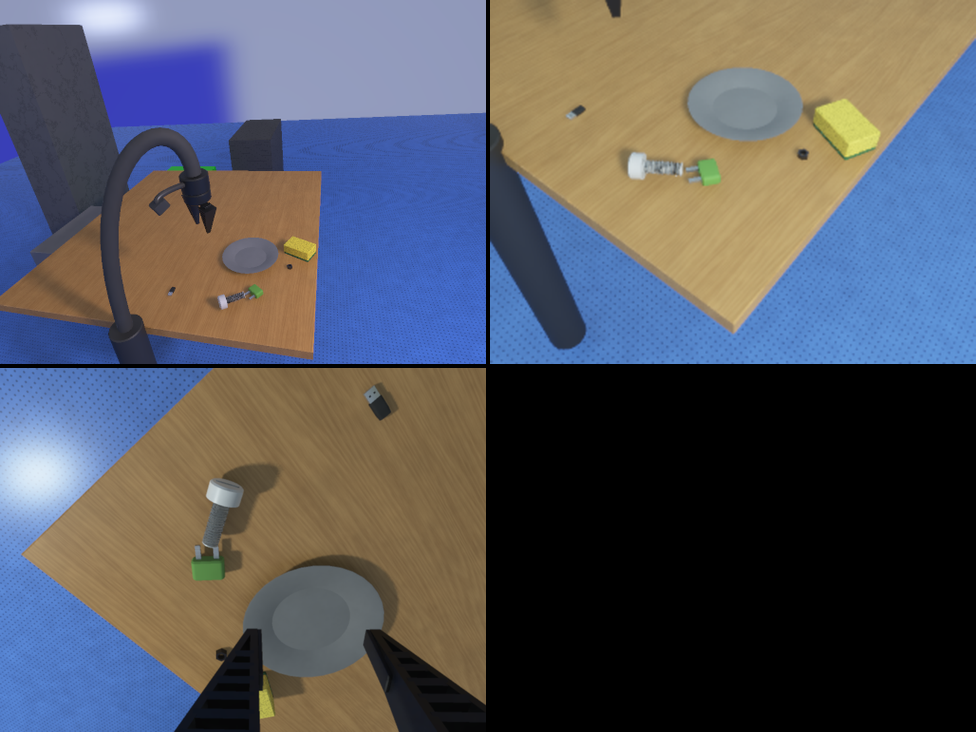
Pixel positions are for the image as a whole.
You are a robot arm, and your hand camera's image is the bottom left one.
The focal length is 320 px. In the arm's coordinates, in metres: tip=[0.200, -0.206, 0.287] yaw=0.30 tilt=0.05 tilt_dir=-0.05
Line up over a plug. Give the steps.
Plug: at (376, 403)
Spot straight below the gripper: (267, 491)
Gap right in the image ≈ 0.109 m
Gap up in the image ≈ 0.091 m
Image right, in the arm's axes = (cos(yaw), sin(yaw)) = (cos(0.30), sin(0.30)) = (0.955, 0.296)
Image up, in the arm's axes = (-sin(yaw), cos(yaw)) = (-0.296, 0.955)
Move = gap right × image right + gap up × image up = 0.109 × (0.955, 0.296) + 0.091 × (-0.296, 0.955) = (0.077, 0.119) m
Target = tip + move = (0.200, -0.206) + (0.077, 0.119) = (0.277, -0.087) m
Distance to move = √(0.077² + 0.119²) = 0.142 m
Already lined up (within 0.02 m)? 0.142 ≥ 0.02, so no
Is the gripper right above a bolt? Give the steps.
Bolt: at (222, 499)
Spot straight below the gripper: (267, 491)
Gap right in the image ≈ -0.050 m
Gap up in the image ≈ 0.002 m
Image right, in the arm's axes = (cos(yaw), sin(yaw)) = (cos(0.30), sin(0.30)) = (0.955, 0.296)
Image up, in the arm's axes = (-sin(yaw), cos(yaw)) = (-0.296, 0.955)
Move = gap right × image right + gap up × image up = -0.050 × (0.955, 0.296) + 0.002 × (-0.296, 0.955) = (-0.048, -0.013) m
Target = tip + move = (0.200, -0.206) + (-0.048, -0.013) = (0.152, -0.219) m
Distance to move = √((-0.048)² + (-0.013)²) = 0.050 m
Lined up (within 0.02 m)? 0.050 ≥ 0.02, so no
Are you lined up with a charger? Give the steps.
Charger: at (208, 566)
Spot straight below the gripper: (267, 491)
Gap right in the image ≈ -0.072 m
Gap up in the image ≈ -0.088 m
Image right, in the arm's axes = (cos(yaw), sin(yaw)) = (cos(0.30), sin(0.30)) = (0.955, 0.296)
Image up, in the arm's axes = (-sin(yaw), cos(yaw)) = (-0.296, 0.955)
Move = gap right × image right + gap up × image up = -0.072 × (0.955, 0.296) + (-0.088) × (-0.296, 0.955) = (-0.043, -0.105) m
Target = tip + move = (0.200, -0.206) + (-0.043, -0.105) = (0.157, -0.311) m
Distance to move = √((-0.043)² + (-0.105)²) = 0.113 m
Lined up (within 0.02 m)? 0.113 ≥ 0.02, so no
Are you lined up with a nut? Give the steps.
Nut: at (220, 652)
Spot straight below the gripper: (267, 491)
Gap right in the image ≈ -0.062 m
Gap up in the image ≈ -0.238 m
Image right, in the arm's axes = (cos(yaw), sin(yaw)) = (cos(0.30), sin(0.30)) = (0.955, 0.296)
Image up, in the arm's axes = (-sin(yaw), cos(yaw)) = (-0.296, 0.955)
Move = gap right × image right + gap up × image up = -0.062 × (0.955, 0.296) + (-0.238) × (-0.296, 0.955) = (0.011, -0.246) m
Target = tip + move = (0.200, -0.206) + (0.011, -0.246) = (0.211, -0.452) m
Distance to move = √(0.011² + (-0.246)²) = 0.246 m
Lined up (within 0.02 m)? 0.246 ≥ 0.02, so no
